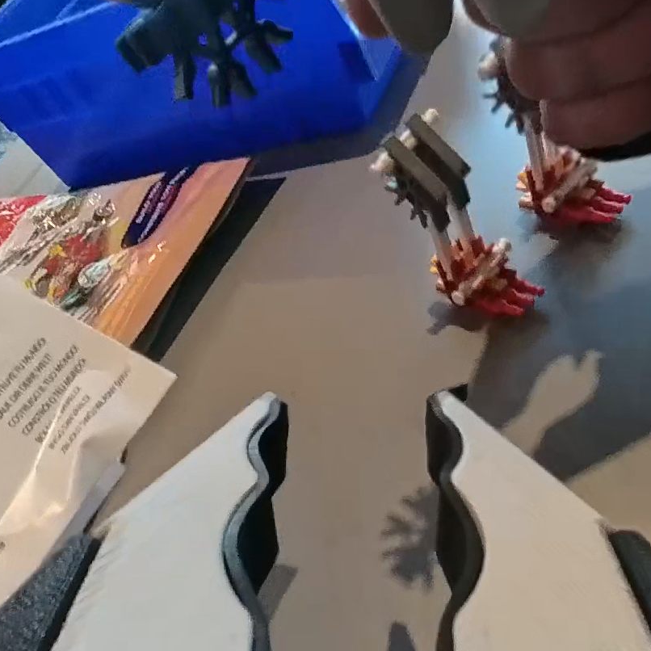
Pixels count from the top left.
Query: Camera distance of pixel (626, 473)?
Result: About 19.5 cm
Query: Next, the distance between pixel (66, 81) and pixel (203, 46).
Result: About 37.2 cm
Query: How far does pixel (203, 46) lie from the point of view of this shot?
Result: About 13.6 cm
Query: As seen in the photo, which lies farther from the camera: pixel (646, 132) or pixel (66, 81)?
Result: Pixel (66, 81)
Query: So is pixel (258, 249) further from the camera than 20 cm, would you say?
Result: Yes
